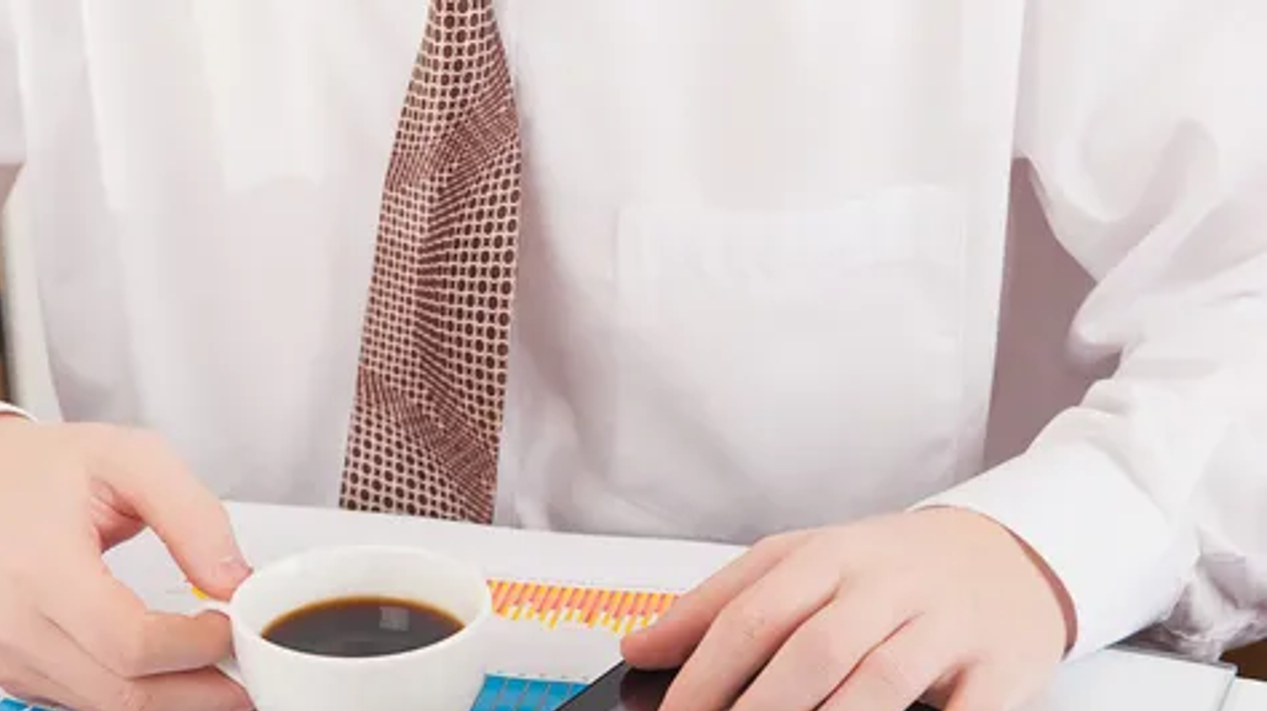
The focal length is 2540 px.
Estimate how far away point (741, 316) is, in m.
1.135
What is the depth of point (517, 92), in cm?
112.4
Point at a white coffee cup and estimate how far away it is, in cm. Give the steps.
Position in the image: (372, 688)
Opposite edges: (209, 605), (482, 682)
Apparent size = √((482 - 209)² + (682 - 605)²) = 284 px
True size ≈ 9.4 cm
Distance from the camera = focal length × true size / apparent size = 2540 × 9.4 / 284 = 84.1 cm
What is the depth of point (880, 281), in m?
1.127
